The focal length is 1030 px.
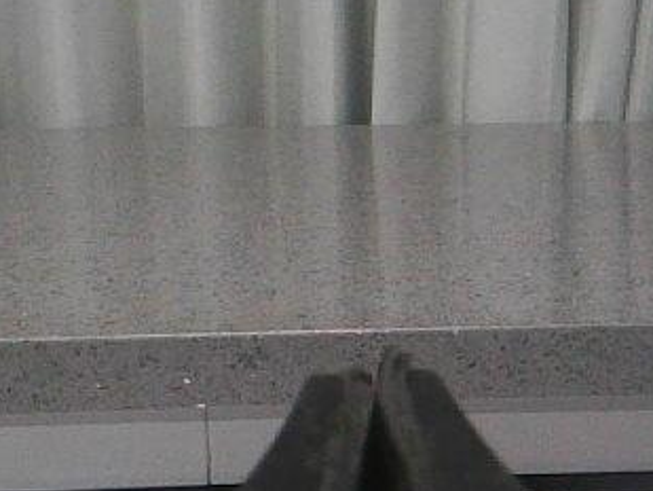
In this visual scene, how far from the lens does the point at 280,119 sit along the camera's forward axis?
3.799 ft

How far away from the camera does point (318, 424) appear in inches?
4.32

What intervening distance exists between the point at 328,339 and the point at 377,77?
25.39 inches

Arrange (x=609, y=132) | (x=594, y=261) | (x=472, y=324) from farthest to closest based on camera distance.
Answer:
(x=609, y=132)
(x=594, y=261)
(x=472, y=324)

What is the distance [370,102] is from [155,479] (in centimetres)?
66.6

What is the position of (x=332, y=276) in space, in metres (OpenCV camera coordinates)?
(0.004, 0.018, 0.608)

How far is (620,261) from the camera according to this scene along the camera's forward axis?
621 mm

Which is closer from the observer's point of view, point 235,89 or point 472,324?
point 472,324

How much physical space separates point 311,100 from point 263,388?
654 millimetres

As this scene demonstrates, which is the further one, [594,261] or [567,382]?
[594,261]

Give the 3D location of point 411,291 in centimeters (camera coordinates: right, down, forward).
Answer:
(4.7, 2.5, 57.9)

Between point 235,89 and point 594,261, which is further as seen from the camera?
point 235,89

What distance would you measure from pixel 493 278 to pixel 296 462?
0.51 meters

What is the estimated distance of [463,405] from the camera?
0.53 meters

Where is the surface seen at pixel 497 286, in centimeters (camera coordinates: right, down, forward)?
(9.7, 2.3, 58.3)

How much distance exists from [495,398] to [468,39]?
0.67m

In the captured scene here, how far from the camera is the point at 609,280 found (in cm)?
58.5

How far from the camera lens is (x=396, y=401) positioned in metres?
0.12

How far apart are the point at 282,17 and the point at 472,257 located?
1.839 feet

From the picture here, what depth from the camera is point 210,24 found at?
3.589 feet

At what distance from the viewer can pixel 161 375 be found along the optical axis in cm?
52.4

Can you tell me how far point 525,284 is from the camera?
1.907ft

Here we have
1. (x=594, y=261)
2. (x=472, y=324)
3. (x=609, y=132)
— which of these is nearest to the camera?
(x=472, y=324)
